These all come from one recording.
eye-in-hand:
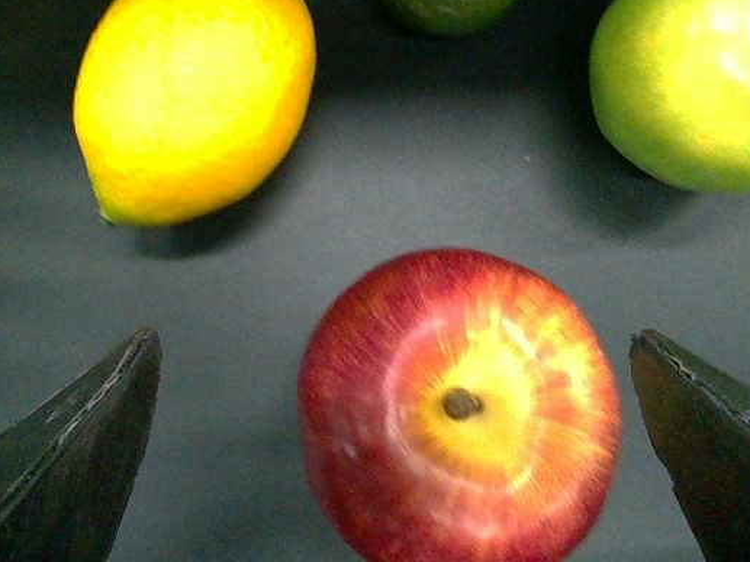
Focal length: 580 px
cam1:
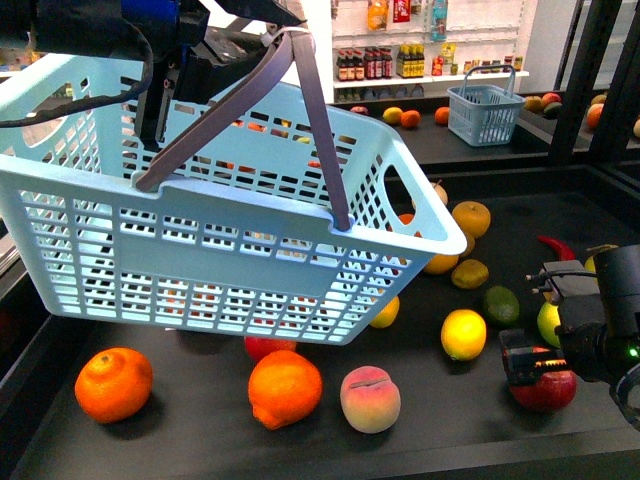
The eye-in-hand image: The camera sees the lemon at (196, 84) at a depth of one hundred fifty-two millimetres.
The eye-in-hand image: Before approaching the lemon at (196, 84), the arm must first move forty-seven millimetres to the left and twenty-five millimetres up.
